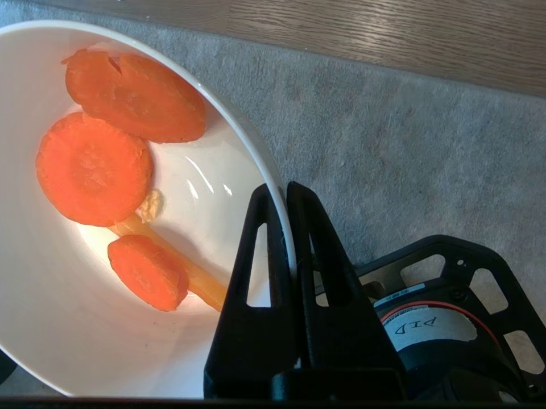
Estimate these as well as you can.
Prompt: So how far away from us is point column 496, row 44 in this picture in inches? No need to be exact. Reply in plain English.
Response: 26 inches or so.

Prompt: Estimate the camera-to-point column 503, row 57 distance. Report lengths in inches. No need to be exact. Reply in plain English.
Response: It's 27 inches away.

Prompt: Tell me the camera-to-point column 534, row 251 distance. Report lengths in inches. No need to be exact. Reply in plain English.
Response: 29 inches, roughly.

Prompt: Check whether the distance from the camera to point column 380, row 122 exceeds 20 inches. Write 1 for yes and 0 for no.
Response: 1

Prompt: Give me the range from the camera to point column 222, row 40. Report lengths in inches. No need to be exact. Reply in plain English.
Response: Looks like 30 inches.

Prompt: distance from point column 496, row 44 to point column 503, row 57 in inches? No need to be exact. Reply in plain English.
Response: Close to 1 inch.

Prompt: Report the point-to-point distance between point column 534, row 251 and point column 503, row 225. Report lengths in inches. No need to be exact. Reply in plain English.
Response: About 3 inches apart.

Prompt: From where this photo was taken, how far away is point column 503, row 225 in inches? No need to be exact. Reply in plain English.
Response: 29 inches or so.

